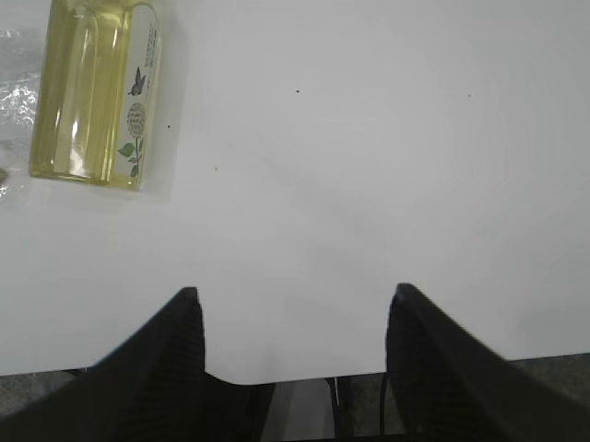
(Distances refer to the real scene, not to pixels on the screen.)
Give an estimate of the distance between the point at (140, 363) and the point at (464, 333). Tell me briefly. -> Straight line: 63 mm.
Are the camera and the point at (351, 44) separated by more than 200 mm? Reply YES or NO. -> YES
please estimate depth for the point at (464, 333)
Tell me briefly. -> Close to 92 mm.
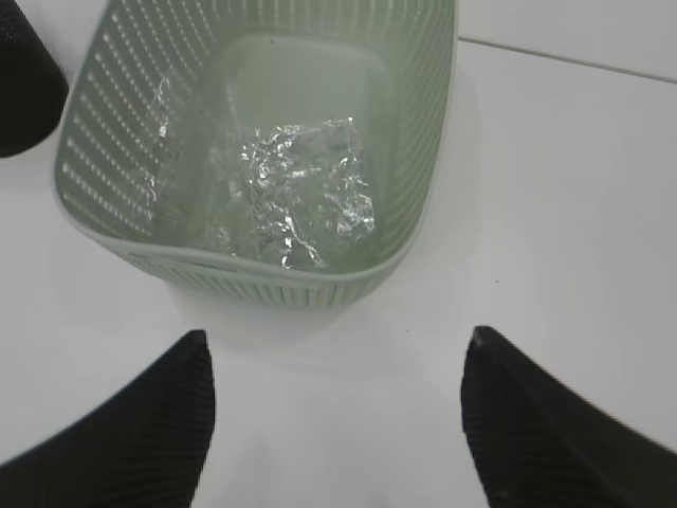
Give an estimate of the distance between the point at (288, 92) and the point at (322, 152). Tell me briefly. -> Straight line: 64 mm.
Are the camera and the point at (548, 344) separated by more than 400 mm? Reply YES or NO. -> NO
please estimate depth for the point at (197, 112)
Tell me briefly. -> Close to 320 mm.
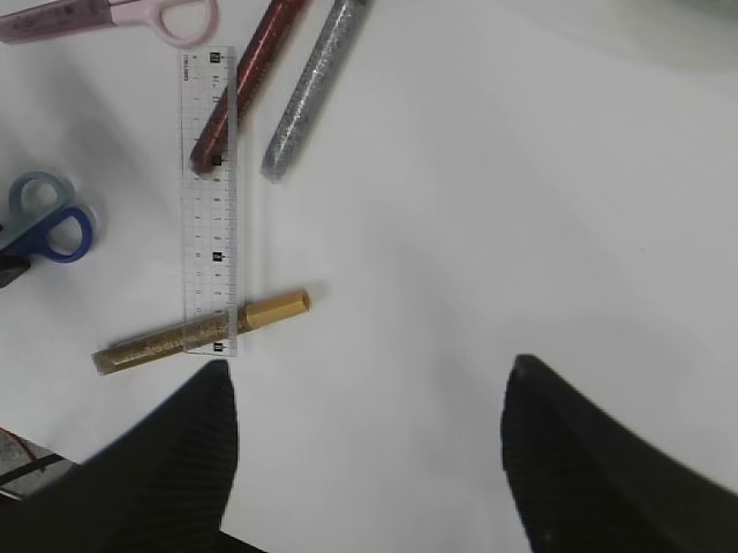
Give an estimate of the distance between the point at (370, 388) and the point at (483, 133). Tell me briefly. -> Straight line: 151 mm.
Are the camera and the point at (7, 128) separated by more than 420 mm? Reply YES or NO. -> NO
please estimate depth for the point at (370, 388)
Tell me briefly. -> Close to 317 mm.
